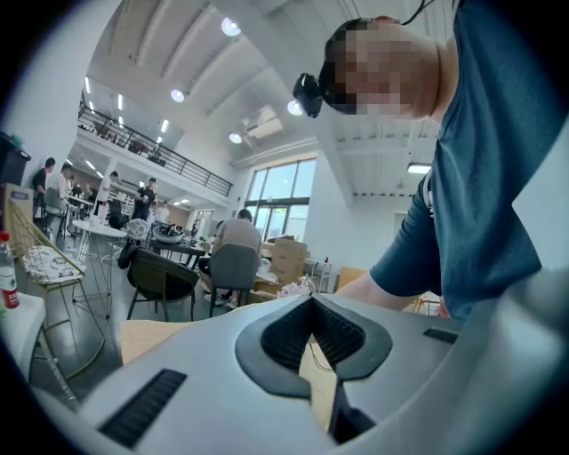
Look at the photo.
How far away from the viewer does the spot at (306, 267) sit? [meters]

3.16

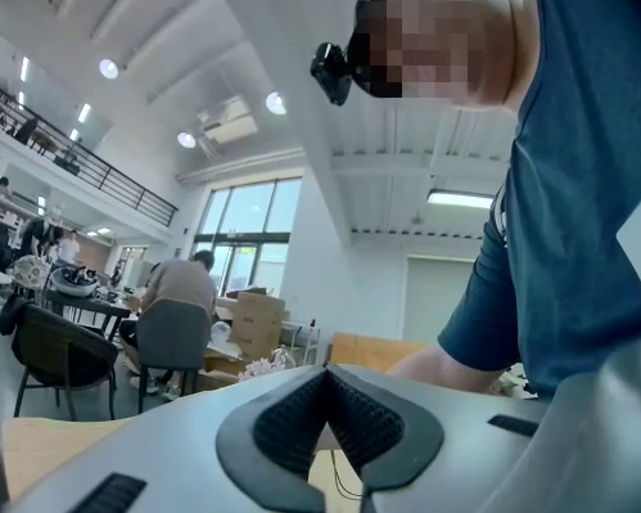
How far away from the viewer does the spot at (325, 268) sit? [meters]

4.00

